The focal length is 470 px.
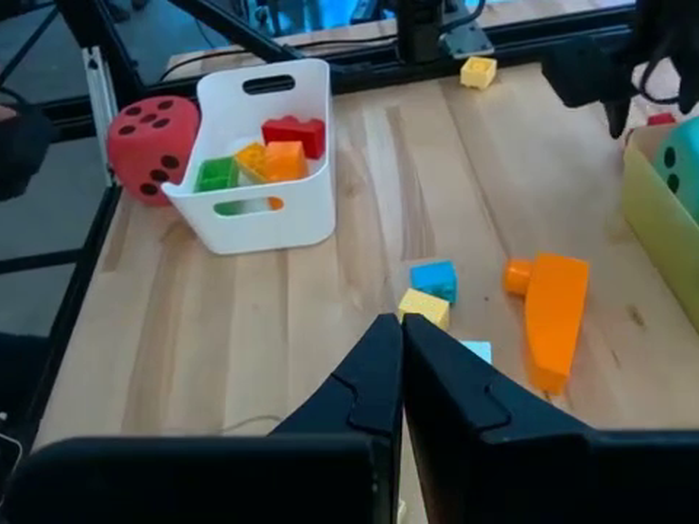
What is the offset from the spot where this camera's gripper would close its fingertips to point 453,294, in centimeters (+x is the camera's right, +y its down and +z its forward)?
(6.4, 0.7, 24.2)

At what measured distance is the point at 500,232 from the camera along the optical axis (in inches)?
16.06

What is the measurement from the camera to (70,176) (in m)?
2.046

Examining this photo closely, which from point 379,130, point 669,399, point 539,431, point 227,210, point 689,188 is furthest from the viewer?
point 379,130

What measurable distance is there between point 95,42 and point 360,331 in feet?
1.424

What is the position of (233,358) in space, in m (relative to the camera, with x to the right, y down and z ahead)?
(-0.088, 0.074, 0.365)

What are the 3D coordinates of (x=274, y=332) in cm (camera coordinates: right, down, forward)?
(-5.9, 5.6, 37.5)

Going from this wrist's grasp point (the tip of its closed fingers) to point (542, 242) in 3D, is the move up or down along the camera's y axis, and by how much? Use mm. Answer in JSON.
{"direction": "up", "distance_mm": 34}

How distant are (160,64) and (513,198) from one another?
515 millimetres

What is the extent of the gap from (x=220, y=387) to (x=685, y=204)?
36.2 cm

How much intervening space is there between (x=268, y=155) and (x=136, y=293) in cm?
17.0

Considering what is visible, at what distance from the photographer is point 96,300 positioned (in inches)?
16.66

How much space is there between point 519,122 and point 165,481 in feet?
1.744

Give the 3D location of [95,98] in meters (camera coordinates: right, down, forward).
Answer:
(-0.278, -0.179, 0.520)

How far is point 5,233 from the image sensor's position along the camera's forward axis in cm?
185.7

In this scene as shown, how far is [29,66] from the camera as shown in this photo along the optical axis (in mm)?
2724

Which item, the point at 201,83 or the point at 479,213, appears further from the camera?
the point at 201,83

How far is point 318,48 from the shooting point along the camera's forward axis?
658 millimetres

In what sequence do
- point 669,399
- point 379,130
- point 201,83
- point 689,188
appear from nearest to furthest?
point 669,399
point 689,188
point 201,83
point 379,130

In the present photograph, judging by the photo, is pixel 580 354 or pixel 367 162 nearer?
pixel 580 354

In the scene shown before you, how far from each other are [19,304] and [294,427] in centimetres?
188.9

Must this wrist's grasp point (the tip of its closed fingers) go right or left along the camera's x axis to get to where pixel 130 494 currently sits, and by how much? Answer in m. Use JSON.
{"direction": "left", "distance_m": 0.029}

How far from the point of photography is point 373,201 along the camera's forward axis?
1.491 ft

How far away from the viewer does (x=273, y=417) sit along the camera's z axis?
331 millimetres

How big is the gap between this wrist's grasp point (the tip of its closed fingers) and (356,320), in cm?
26.4

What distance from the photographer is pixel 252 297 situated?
401mm

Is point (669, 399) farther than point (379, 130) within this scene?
No
